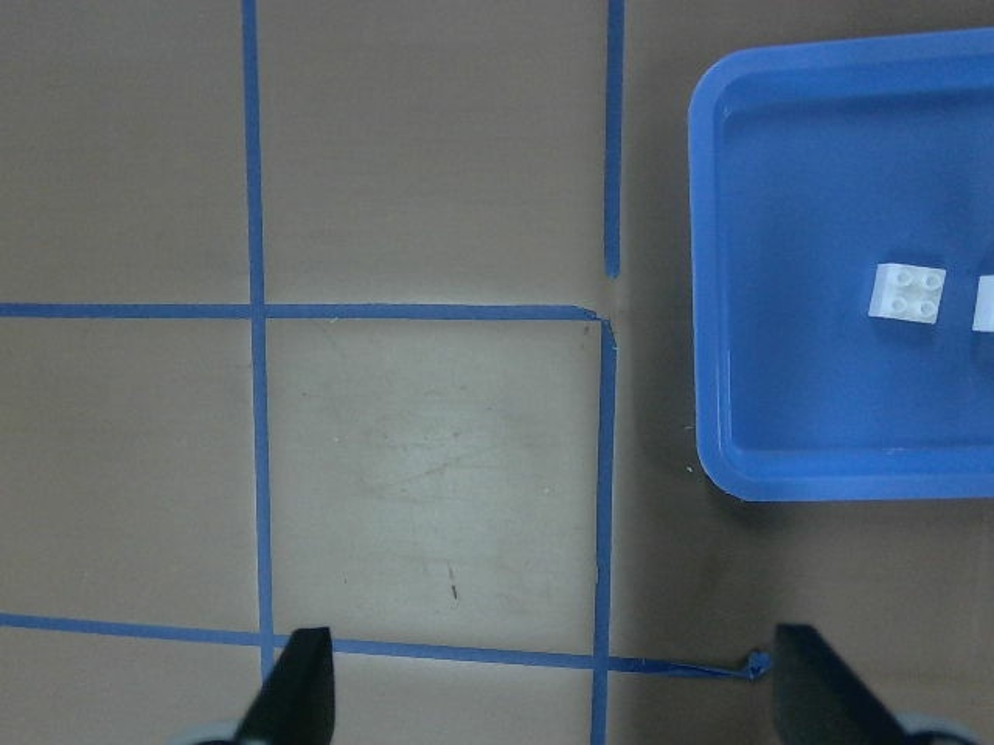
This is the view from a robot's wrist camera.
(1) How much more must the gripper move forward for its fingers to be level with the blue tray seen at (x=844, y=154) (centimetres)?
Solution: About 30.0 centimetres.
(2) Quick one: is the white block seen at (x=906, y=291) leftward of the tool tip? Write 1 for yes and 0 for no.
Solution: 0
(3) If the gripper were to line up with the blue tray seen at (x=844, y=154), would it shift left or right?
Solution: Right.
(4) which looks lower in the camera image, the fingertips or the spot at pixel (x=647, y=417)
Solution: The fingertips.
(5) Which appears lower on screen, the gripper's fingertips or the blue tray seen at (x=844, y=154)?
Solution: The gripper's fingertips.
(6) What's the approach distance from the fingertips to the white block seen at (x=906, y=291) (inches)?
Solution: About 10.9 inches.
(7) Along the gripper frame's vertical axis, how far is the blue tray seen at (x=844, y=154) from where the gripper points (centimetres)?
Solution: Up by 16.0 centimetres.
